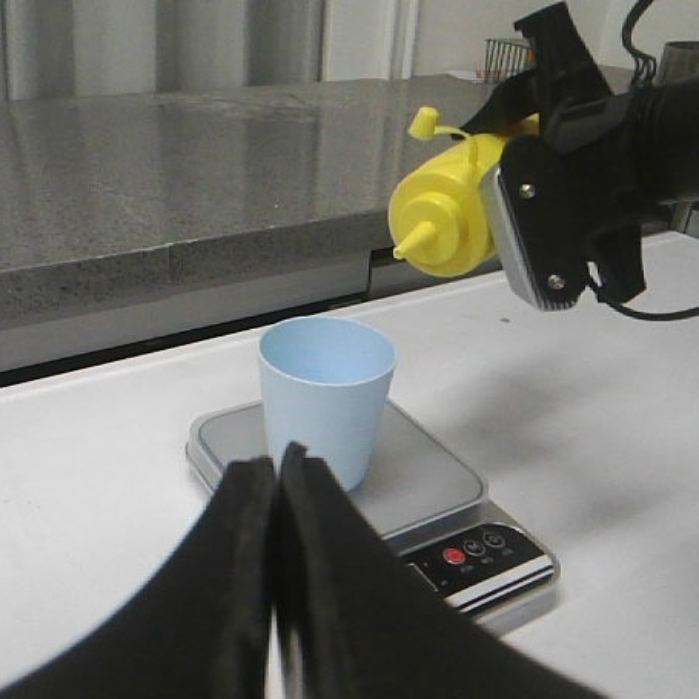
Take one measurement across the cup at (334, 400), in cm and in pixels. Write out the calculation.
Real size: about 6.6 cm
Opposite edges: (261, 383), (382, 412)
Size in the image = sqrt((382 - 261)^2 + (412 - 383)^2) = 124 px
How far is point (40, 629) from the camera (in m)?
0.38
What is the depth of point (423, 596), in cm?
7.6
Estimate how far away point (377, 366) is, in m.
0.43
